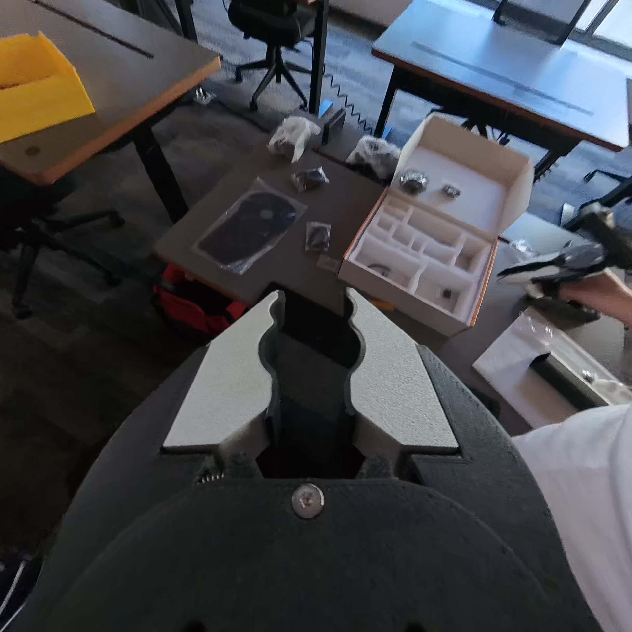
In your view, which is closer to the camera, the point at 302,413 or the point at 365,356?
the point at 365,356

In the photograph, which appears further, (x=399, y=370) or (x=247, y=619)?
(x=399, y=370)

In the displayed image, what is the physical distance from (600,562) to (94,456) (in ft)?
4.802

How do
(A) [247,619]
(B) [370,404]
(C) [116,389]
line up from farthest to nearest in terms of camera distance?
1. (C) [116,389]
2. (B) [370,404]
3. (A) [247,619]

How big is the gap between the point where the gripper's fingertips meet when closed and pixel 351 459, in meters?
0.687

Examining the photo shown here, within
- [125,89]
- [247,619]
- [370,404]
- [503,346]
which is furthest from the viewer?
[125,89]

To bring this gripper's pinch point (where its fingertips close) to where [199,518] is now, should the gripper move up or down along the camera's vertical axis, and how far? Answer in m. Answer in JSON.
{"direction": "down", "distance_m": 0.051}

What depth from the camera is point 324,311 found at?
2.110 ft

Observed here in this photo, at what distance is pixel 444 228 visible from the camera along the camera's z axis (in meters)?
0.729

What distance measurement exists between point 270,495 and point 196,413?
0.032m

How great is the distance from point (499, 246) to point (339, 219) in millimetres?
503

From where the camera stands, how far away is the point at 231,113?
6.559 ft

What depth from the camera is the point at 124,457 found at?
0.061 metres

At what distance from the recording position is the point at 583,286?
472 millimetres

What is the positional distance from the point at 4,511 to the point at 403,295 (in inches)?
62.97

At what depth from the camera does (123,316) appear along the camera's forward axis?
4.297ft

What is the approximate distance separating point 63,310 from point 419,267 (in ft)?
5.306

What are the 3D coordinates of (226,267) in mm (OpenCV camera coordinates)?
(-227, -123, 676)

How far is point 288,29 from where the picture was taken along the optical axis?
4.875 ft

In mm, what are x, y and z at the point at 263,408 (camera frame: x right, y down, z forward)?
(-14, 25, 72)

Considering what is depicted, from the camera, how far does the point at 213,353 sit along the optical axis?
0.091m

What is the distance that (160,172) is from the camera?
41.08 inches

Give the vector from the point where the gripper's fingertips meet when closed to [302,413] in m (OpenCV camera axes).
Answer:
(-0.034, 0.275, 0.557)

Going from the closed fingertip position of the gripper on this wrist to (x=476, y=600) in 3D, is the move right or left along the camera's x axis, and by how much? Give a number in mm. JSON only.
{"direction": "right", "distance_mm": 24}

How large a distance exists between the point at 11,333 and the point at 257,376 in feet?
5.894

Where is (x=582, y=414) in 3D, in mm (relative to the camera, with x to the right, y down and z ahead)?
(306, 113, 304)

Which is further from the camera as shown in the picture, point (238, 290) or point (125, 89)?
point (125, 89)
